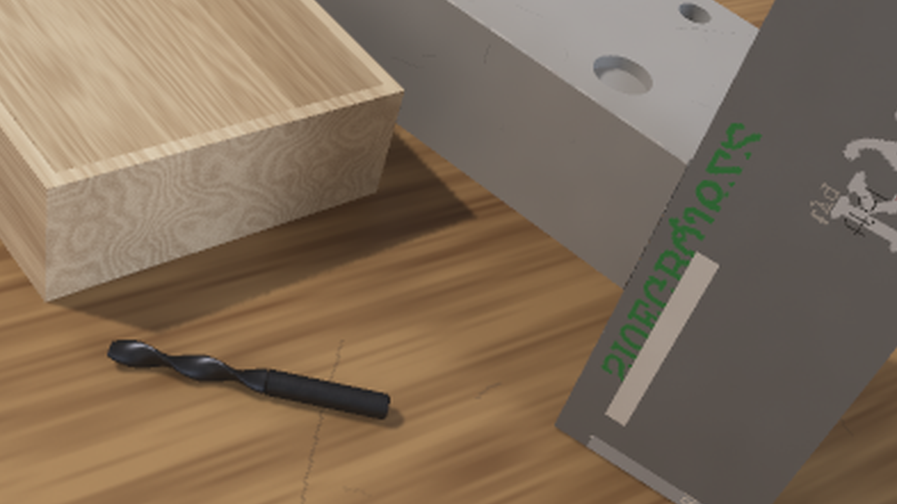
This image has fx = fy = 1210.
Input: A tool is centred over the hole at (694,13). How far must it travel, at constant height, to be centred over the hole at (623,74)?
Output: 1.7 inches
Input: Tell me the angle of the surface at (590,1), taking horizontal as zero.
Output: 0°
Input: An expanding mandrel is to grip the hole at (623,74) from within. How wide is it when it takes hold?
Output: 0.6 inches
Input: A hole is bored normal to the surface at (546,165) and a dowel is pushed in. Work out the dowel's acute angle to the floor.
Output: 0°
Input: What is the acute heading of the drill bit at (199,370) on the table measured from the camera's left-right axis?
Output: 3°
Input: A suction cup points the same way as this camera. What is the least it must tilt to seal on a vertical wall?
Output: 41°
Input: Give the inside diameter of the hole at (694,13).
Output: 0.4 inches
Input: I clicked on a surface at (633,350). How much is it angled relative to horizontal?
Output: 90°
